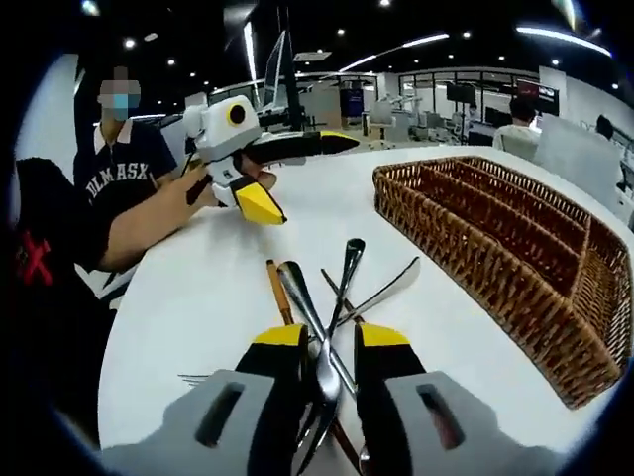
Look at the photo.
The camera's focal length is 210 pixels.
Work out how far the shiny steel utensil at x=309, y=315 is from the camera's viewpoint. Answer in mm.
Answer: 138
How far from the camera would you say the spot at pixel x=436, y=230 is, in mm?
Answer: 164
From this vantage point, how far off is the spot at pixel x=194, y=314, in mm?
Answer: 146
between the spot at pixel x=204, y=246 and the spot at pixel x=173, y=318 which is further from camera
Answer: spot at pixel x=204, y=246
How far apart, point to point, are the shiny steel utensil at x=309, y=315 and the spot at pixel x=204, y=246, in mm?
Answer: 181
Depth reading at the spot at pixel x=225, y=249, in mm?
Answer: 227
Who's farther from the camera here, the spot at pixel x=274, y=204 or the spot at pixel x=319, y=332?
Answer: spot at pixel x=274, y=204
